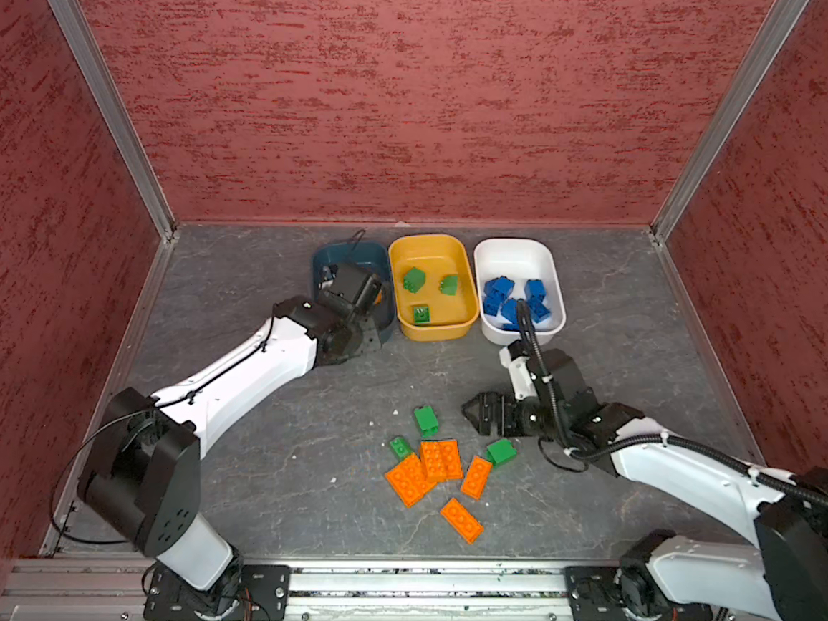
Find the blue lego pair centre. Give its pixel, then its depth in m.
(496, 291), 1.049 m
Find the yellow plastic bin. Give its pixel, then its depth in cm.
(435, 274), 113.3 cm
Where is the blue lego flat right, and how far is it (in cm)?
(492, 299), 106.6 cm
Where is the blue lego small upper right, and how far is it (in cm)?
(535, 289), 108.9 cm
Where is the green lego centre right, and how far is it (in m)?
(427, 422), 0.905 m
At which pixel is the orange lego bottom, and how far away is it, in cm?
(454, 511), 83.1 cm
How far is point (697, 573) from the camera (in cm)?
58.0
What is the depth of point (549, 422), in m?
0.72
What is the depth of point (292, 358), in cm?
57.6
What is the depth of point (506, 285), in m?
1.05
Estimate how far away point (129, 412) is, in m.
0.46
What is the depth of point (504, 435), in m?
0.77
